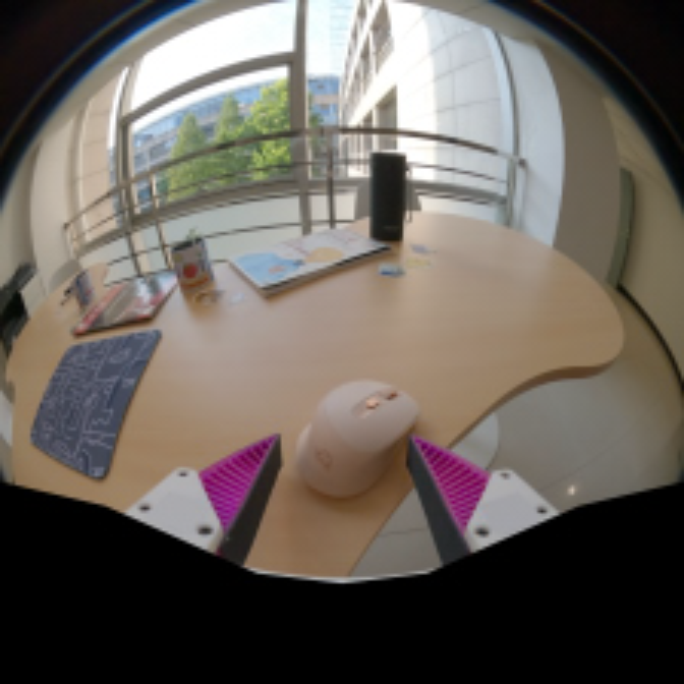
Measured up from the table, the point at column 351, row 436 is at 4.1 centimeters.
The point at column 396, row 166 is 18.2 centimeters above the table.
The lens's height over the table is 20.2 centimeters.
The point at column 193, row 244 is 8.6 centimeters above the table.
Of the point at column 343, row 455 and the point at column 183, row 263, the point at column 343, row 455 is lower.
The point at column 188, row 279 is 2.9 centimeters above the table.
